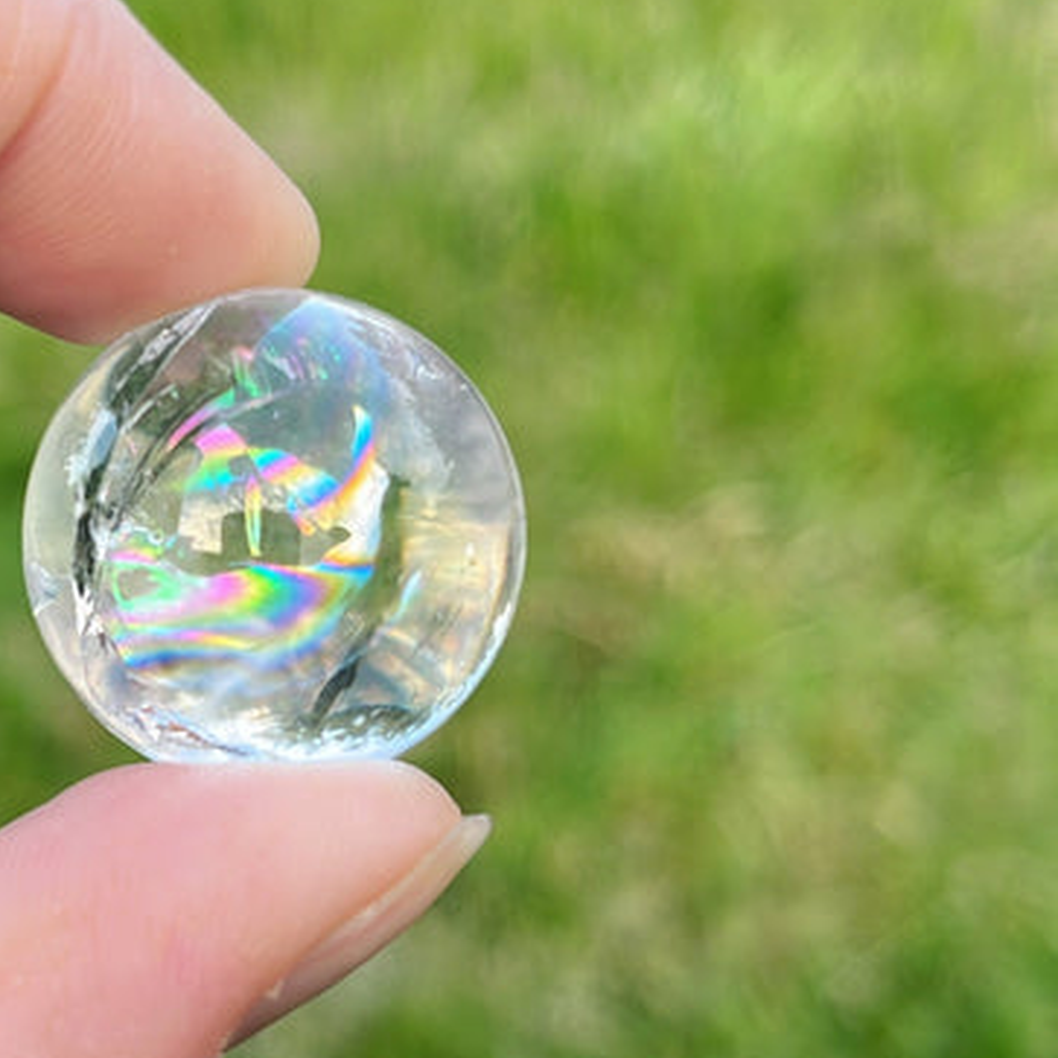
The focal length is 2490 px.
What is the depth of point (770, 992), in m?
0.154
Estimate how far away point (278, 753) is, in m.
0.123
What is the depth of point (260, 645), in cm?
11.8
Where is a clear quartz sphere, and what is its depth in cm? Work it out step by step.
Location: (275, 534)
Edge pixels: (24, 552), (520, 511)
Size in pixels = √((520 − 24)² + (552 − 511)²) = 498 px
Real size ≈ 2.4 cm
Distance = focal length × real size ÷ size in pixels = 2490 × 2.4 ÷ 498 = 12.0 cm
